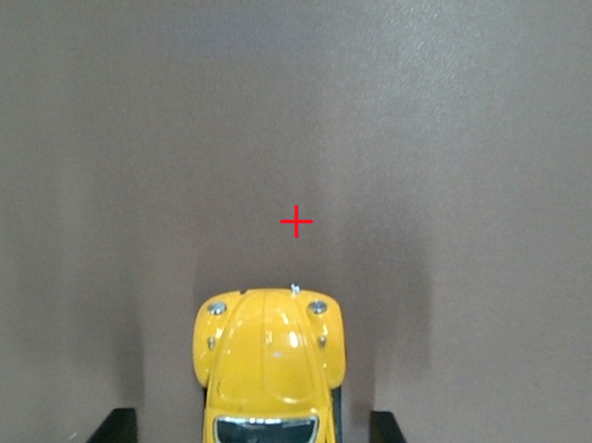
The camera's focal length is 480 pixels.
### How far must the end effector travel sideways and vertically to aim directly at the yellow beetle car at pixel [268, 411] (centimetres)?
Right 0.5 cm and up 2.1 cm

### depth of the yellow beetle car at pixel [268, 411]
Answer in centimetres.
12.9 cm

